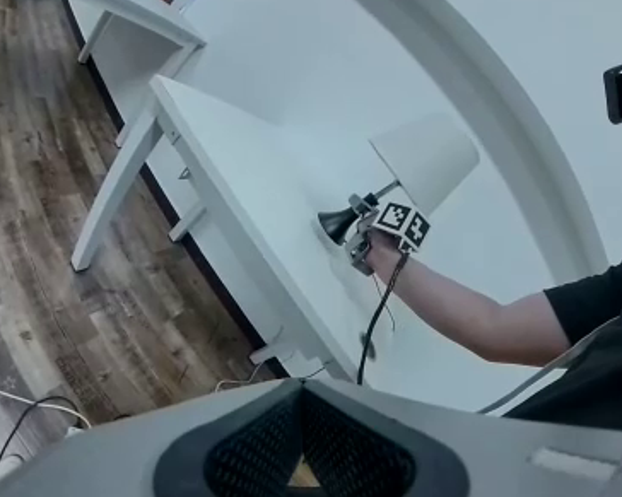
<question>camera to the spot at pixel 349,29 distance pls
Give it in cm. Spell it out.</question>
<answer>Seventy-nine centimetres</answer>
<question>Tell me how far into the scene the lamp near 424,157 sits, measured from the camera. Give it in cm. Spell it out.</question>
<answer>Forty-nine centimetres</answer>
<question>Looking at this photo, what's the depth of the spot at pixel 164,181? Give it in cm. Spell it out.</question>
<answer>One hundred eighteen centimetres</answer>
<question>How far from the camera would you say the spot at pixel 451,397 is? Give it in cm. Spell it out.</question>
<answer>Ninety-nine centimetres</answer>
